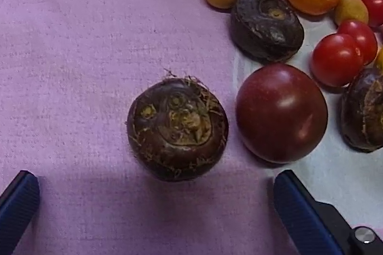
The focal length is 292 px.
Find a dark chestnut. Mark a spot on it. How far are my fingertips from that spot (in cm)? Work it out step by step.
Where the fingertips would meet: pixel (154, 169), depth ~ 13.1 cm
Dark chestnut: pixel (177, 128), depth ~ 11.0 cm
Ahead = object depth - fingertip depth = 11.0 - 13.1 = -2.1 cm
Right of the fingertips ~ 0.9 cm
Down from the fingertips ~ -2.2 cm
Straight-line distance = sqrt(ahead**2 + right**2 + down**2) = sqrt((-2.1)**2 + 0.9**2 + (-2.2)**2) = 3.2 cm
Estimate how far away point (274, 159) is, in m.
0.107
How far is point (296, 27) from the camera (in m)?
0.143
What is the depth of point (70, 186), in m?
0.116
